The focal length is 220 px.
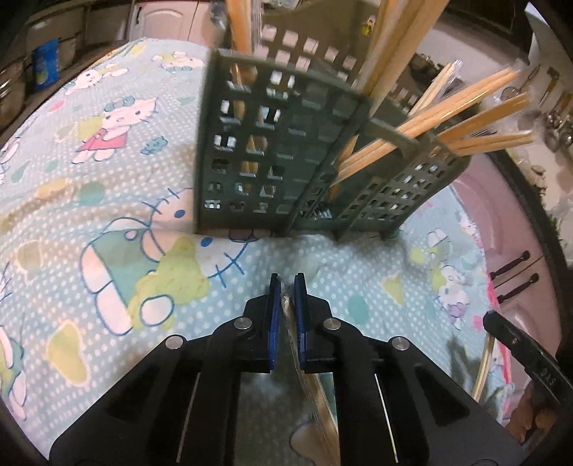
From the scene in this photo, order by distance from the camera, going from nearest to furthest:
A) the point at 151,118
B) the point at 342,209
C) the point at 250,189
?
the point at 250,189 → the point at 342,209 → the point at 151,118

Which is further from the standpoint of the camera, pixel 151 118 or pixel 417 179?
pixel 151 118

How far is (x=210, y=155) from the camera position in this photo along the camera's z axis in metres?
0.088

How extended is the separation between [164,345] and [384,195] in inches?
5.98

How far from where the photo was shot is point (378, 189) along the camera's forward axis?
0.133 m

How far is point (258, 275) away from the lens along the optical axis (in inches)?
5.07

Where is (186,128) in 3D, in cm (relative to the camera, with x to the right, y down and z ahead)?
(-9.4, -9.4, 17.7)

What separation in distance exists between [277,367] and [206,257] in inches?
2.92

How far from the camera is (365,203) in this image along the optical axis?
0.475ft

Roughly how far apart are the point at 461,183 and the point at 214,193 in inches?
23.52

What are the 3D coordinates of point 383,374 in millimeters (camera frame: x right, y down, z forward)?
(35, 52, 61)

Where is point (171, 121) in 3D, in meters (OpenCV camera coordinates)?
(-0.111, -0.104, 0.176)

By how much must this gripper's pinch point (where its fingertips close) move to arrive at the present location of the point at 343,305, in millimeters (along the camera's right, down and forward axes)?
(39, 16, 9)

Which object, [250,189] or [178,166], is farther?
[178,166]

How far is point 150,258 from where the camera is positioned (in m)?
0.108

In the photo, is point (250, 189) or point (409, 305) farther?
point (409, 305)

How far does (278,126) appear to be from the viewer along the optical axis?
0.082 m

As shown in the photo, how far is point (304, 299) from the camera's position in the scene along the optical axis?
96 mm

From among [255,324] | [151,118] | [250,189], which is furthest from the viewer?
[151,118]

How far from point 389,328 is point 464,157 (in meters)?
0.141

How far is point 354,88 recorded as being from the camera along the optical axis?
71 mm

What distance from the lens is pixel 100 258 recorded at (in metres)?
0.093

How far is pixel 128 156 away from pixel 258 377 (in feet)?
0.588

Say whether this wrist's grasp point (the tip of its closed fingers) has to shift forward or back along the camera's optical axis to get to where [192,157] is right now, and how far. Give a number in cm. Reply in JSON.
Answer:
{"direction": "forward", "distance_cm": 2.9}

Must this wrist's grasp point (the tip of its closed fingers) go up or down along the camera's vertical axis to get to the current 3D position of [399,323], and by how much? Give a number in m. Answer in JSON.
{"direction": "down", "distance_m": 0.041}

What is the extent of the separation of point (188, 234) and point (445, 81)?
24.4 centimetres

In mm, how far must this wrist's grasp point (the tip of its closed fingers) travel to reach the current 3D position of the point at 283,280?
4
